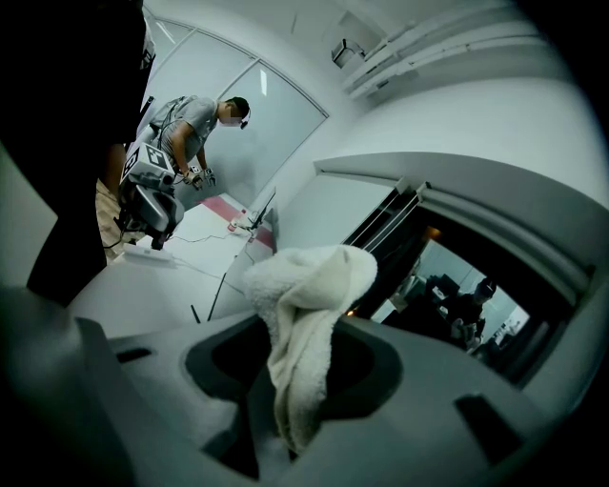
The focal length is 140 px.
### how far behind the point at (x=214, y=324), depth-wise, is the point at (x=390, y=153)? Don't use digits.
Nineteen inches.

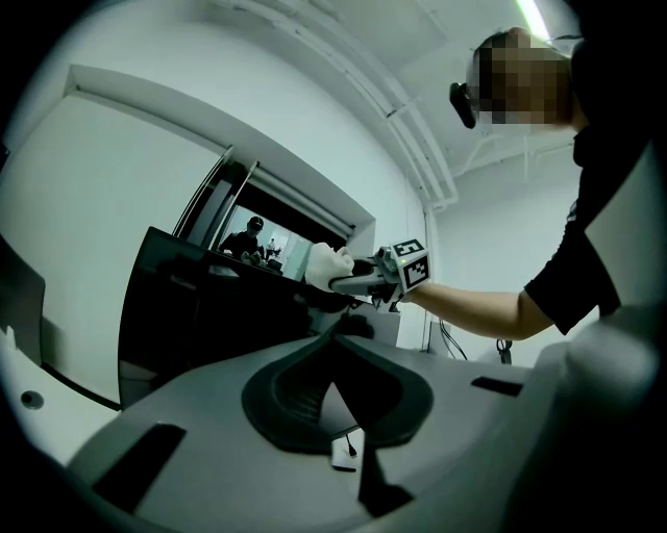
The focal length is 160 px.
### how far behind the point at (x=431, y=332), depth-wise, is the point at (x=446, y=192)? Don't use digits.
Thirty-four inches.

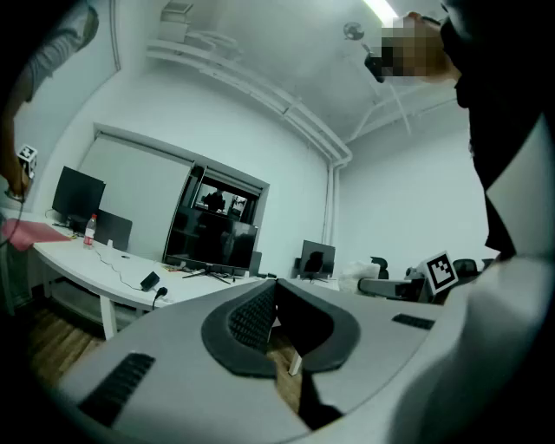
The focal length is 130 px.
### how far behind the point at (x=178, y=279), depth-wise, is the point at (x=349, y=187)? Don't use digits.
Fifty-eight inches.

